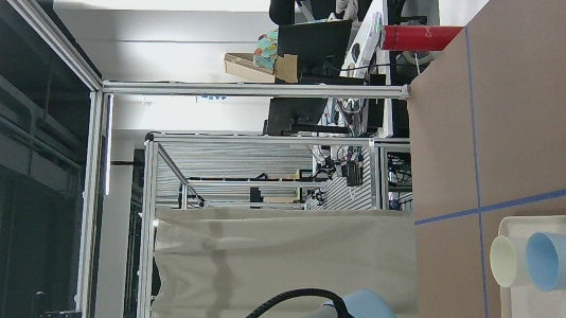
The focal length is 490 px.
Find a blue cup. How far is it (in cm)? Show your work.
Pixel: (555, 257)
Opposite edges: (555, 233), (555, 289)
Size in pixels = 289 − 233 = 56 px
True size ≈ 7.0 cm
Depth = focal length × true size / size in pixels = 490 × 7.0 / 56 = 61.2 cm
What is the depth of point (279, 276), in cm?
191.3
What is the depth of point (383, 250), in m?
1.91
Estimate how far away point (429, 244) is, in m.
1.26
